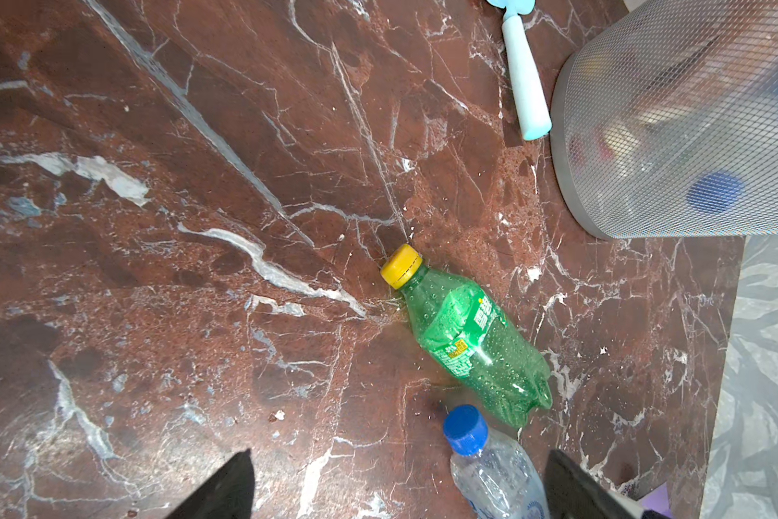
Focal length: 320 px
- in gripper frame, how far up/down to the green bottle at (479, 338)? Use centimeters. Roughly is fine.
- 4 cm down.
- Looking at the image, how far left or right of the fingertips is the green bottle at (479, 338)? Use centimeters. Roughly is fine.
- 6 cm to the right.
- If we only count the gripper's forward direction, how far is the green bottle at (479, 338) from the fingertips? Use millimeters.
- 120 mm.
